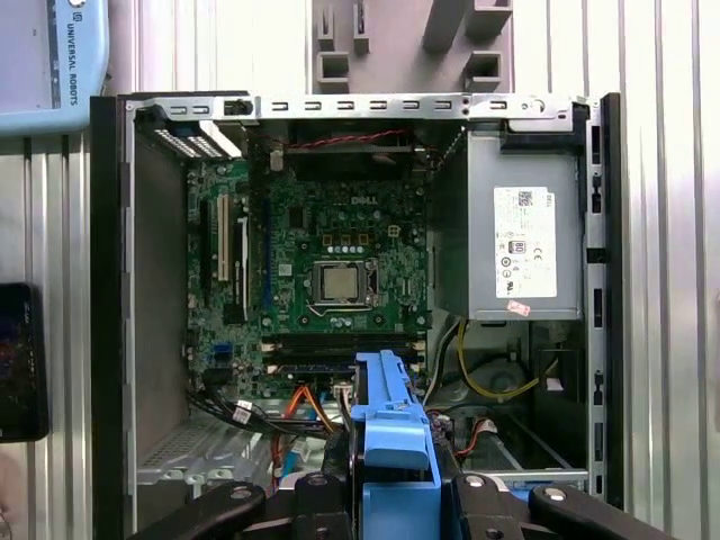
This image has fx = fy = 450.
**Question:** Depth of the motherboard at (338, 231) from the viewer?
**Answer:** 17.8 inches

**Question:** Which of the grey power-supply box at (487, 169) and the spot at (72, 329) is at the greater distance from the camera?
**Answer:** The spot at (72, 329)

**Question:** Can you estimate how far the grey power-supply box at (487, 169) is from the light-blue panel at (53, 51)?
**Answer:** 17.1 inches

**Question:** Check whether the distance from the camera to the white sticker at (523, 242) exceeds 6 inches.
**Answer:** Yes

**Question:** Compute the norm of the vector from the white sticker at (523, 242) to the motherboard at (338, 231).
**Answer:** 7.8 inches

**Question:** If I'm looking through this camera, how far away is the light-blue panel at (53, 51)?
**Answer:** 17.1 inches

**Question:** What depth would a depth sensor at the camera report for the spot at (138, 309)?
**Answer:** 13.8 inches

